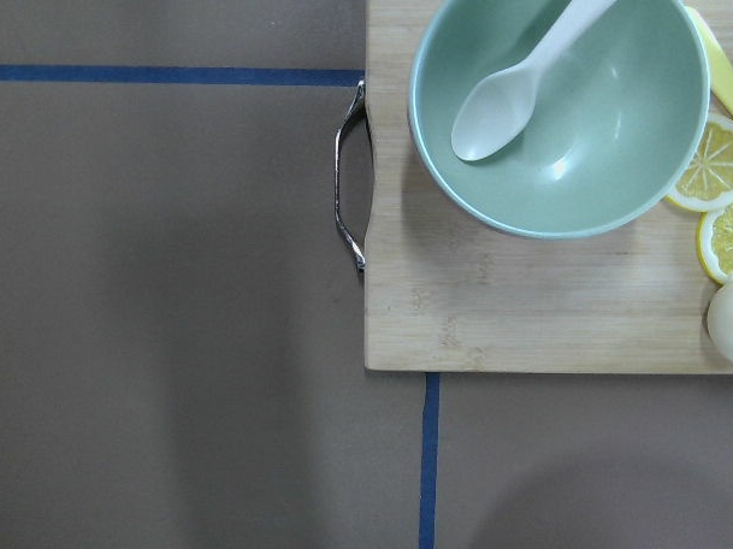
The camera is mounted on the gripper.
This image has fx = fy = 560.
does the camera sit more than 55 cm from the green bowl at pixel <560, 100>
(yes/no)

No

Guess how far point <324, 515> is from the lens. (Unit: cm) Digits only.

36

Report the depth value at the cutting board at pixel <518, 305>. (Unit: cm) Digits only.

34

What's the length of the vector from the cutting board at pixel <518, 305> to the green bowl at pixel <560, 100>? (Unit: cm) Digits only.

12

Point <710, 163>: more than 53 cm from the lens or not? (yes/no)

No

Depth reading at point <55, 401>? (Unit: cm) Digits only.

36

how far away is point <3, 94> from the camera in this shot
(Unit: cm) Digits only.

35

Depth estimate for point <241, 190>, please. (Unit: cm) Digits only.

35

